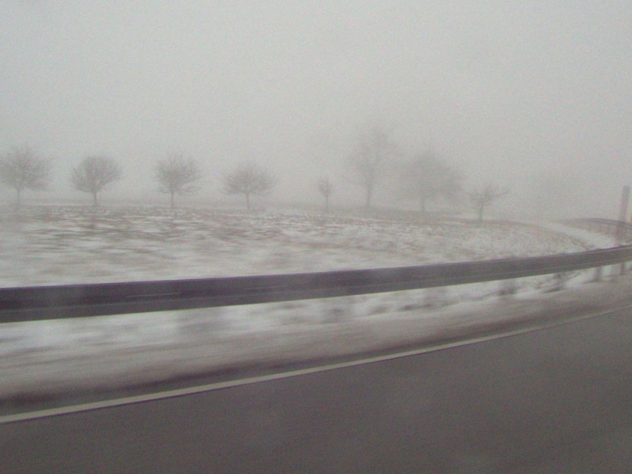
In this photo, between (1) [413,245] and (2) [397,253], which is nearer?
(2) [397,253]

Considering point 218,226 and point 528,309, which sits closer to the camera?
point 528,309

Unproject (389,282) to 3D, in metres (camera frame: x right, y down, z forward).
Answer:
(0.94, 0.57, 7.63)

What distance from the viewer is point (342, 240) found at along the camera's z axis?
68.0ft

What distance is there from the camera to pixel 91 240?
1689 centimetres

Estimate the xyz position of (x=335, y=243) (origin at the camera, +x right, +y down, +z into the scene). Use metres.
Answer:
(0.64, 0.20, 20.41)

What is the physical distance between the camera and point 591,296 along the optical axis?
10.3 m

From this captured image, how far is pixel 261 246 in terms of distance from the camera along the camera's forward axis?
1777 cm

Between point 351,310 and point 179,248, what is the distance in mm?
6767

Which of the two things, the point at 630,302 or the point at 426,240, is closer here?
the point at 630,302

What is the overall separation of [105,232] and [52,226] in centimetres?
341

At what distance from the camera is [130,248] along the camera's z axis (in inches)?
590

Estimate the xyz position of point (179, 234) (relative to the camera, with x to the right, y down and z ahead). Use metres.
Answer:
(-4.88, -0.06, 20.07)

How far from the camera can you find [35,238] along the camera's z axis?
55.4ft

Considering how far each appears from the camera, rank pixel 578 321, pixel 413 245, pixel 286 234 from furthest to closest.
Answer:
pixel 286 234 → pixel 413 245 → pixel 578 321

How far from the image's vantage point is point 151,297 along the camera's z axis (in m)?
5.59

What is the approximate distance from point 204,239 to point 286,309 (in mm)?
9962

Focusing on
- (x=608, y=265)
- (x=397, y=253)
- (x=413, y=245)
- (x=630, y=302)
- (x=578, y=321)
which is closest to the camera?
(x=578, y=321)

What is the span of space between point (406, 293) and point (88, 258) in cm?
726

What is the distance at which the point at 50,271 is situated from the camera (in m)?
10.5

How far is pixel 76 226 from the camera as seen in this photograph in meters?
21.0

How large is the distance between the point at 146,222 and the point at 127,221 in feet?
3.69

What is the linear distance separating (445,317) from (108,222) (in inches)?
750
